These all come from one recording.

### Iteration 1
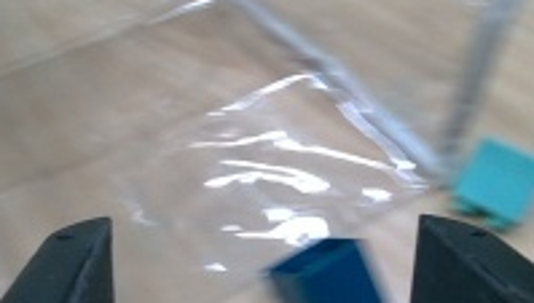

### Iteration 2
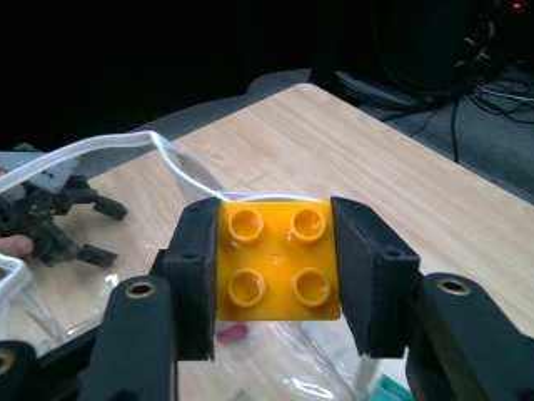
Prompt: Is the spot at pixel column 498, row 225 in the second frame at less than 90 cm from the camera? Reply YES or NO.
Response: YES


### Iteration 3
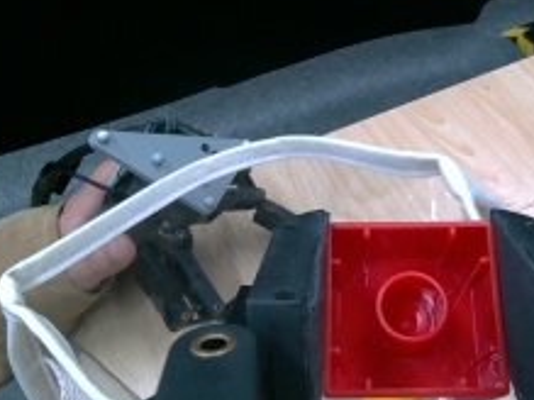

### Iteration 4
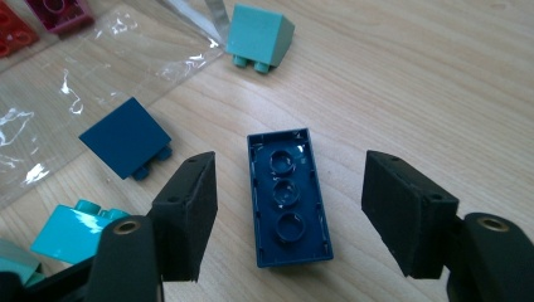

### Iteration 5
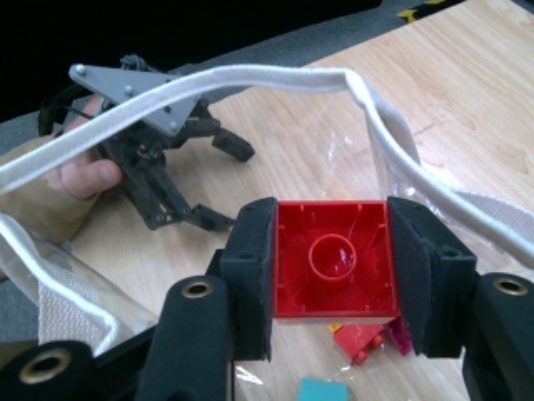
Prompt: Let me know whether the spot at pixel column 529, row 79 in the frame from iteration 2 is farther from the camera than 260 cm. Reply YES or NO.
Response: NO

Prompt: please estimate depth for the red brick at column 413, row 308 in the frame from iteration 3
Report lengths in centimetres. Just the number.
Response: 9.5

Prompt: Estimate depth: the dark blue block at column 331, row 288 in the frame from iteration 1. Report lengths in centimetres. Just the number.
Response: 21.7

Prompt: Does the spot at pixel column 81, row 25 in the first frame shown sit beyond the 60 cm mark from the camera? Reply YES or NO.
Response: NO

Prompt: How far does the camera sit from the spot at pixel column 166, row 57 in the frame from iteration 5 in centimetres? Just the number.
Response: 130.8

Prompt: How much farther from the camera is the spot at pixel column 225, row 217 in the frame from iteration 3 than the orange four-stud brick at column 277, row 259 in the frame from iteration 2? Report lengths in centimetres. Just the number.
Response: 35.1

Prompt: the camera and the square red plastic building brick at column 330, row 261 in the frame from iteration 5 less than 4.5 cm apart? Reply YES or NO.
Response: NO

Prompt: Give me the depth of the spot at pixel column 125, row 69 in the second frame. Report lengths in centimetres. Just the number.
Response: 130.0

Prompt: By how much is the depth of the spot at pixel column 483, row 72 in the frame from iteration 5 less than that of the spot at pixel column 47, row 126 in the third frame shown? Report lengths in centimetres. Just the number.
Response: 103.3

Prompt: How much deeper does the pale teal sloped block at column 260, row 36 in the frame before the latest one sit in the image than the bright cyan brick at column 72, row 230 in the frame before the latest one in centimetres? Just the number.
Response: 5.6

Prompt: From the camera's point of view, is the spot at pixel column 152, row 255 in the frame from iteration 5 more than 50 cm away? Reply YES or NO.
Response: NO

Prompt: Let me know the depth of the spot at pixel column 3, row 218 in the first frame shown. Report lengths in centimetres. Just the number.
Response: 26.3

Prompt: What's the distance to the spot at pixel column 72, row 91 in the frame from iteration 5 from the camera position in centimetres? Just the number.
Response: 31.2

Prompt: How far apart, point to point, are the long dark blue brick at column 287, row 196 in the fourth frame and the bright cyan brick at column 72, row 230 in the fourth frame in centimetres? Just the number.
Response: 9.0

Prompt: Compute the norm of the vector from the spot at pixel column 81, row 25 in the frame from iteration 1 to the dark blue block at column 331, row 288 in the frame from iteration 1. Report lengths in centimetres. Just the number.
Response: 24.8

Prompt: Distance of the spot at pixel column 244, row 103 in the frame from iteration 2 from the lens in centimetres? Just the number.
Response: 163.6

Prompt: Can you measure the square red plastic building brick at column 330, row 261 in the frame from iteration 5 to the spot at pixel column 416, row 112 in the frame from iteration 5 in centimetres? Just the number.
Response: 32.4

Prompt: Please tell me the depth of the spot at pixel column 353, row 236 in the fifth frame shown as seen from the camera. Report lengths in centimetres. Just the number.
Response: 11.1

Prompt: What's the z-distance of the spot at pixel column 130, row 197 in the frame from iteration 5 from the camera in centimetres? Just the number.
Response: 30.6

